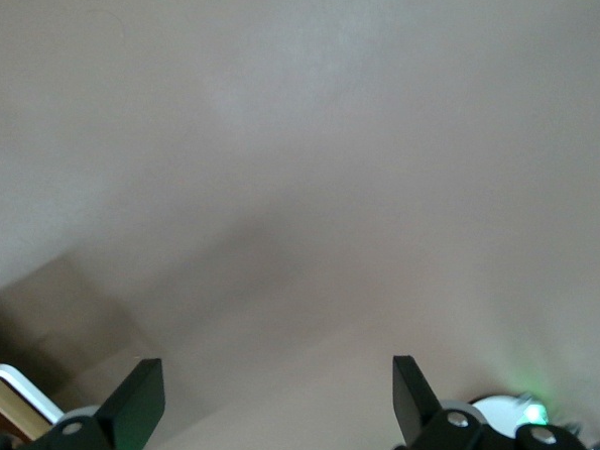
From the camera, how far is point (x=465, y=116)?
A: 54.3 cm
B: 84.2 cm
A
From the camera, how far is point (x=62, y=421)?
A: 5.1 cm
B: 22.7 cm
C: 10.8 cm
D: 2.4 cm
C
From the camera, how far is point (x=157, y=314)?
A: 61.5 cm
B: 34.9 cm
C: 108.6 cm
A
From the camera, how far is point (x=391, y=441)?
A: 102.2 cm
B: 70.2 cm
B
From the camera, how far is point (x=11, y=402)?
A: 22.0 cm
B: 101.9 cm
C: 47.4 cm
C
